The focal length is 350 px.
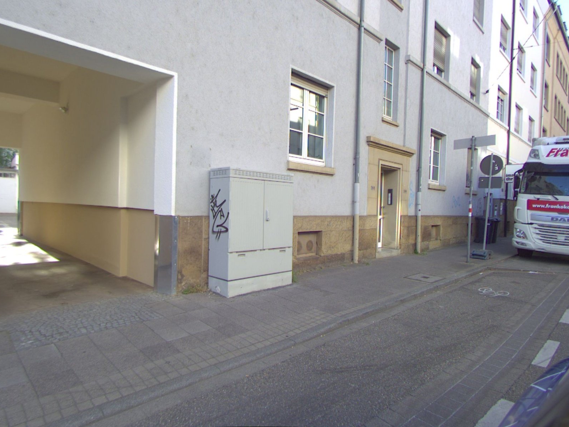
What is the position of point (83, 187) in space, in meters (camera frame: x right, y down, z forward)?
(-4.36, -0.54, 7.34)

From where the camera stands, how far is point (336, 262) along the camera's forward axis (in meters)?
7.96

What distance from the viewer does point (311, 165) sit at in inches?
283

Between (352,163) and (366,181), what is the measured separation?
0.71 metres

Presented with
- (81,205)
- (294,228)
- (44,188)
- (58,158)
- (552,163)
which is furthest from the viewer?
(552,163)

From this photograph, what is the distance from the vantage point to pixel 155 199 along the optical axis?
5.21m

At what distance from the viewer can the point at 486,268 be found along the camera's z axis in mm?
8937

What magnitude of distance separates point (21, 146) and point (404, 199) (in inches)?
506

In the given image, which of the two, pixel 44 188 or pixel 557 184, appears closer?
pixel 44 188

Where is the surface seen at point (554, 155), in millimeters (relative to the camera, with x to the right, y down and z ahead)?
(7916, -1636, 10977)

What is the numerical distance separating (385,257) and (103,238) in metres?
6.78

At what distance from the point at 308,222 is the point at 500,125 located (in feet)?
48.7

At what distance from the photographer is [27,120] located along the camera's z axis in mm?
11138

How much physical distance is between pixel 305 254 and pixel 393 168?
14.7 ft

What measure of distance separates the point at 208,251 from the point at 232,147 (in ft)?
5.54

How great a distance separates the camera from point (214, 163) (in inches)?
217

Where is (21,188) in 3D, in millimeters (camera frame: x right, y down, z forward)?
(-9282, -847, 11834)

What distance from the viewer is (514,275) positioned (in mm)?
8182

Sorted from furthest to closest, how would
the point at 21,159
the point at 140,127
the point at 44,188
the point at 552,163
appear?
the point at 21,159
the point at 552,163
the point at 44,188
the point at 140,127

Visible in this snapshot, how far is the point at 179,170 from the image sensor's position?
5.04 m

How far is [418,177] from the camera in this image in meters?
11.0

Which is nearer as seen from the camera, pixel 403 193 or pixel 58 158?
pixel 58 158

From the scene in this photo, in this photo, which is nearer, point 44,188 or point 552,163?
point 44,188
